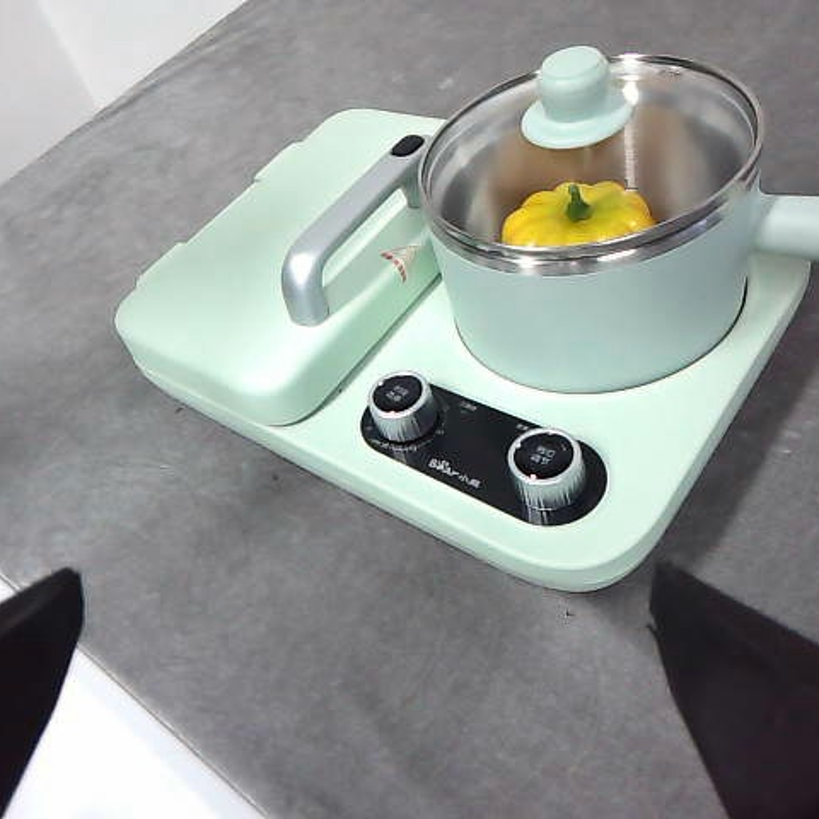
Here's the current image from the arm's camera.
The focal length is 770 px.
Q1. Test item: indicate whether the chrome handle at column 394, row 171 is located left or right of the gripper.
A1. Right.

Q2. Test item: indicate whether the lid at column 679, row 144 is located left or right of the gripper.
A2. Right.

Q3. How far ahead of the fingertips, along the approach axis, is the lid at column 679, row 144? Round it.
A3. About 30 centimetres.

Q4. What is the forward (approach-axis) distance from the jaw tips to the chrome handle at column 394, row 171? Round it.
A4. About 35 centimetres.

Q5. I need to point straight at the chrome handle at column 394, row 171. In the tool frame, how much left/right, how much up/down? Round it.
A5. Right: 2 centimetres, up: 4 centimetres.

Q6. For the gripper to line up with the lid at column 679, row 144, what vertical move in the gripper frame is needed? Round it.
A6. Up: 6 centimetres.

